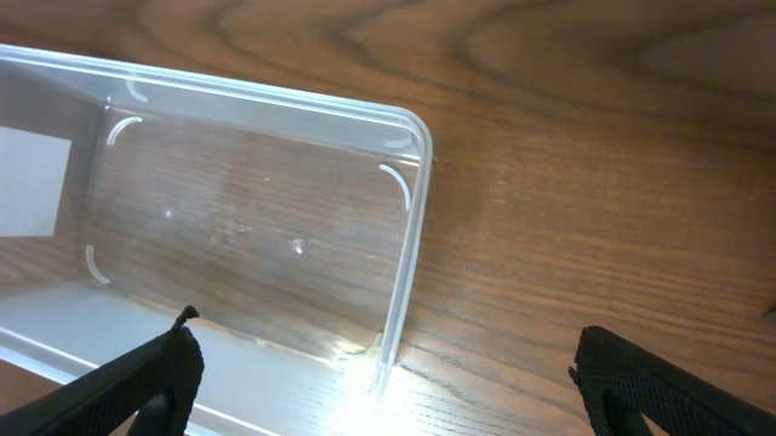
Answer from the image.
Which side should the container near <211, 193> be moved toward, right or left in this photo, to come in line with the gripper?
Right

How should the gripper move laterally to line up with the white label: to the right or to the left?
Left

